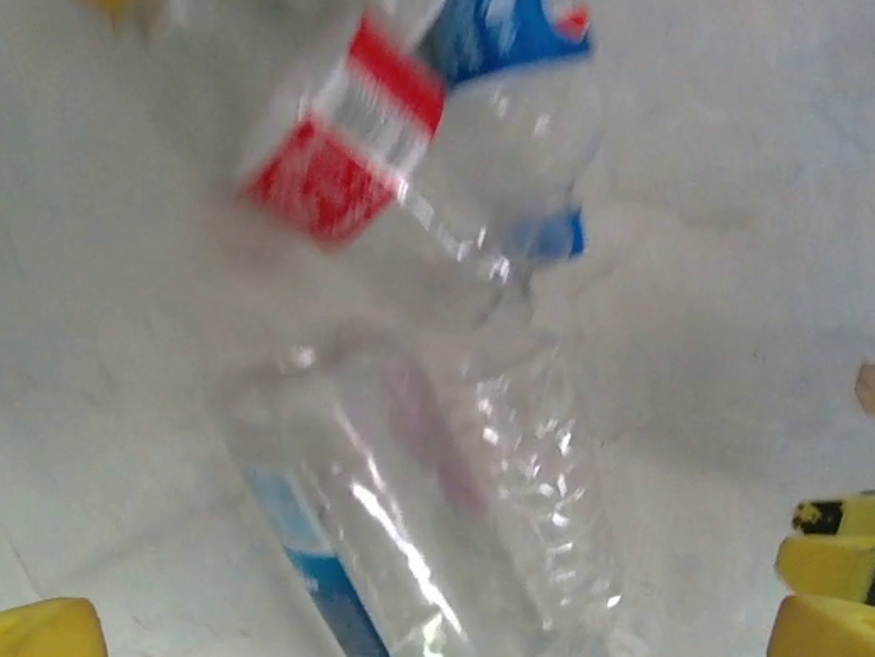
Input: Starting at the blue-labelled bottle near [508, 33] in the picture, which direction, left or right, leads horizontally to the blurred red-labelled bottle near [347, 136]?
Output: left
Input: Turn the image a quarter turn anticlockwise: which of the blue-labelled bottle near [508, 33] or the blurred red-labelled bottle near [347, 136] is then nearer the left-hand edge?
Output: the blue-labelled bottle
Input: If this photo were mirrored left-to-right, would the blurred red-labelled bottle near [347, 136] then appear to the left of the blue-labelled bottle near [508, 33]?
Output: no
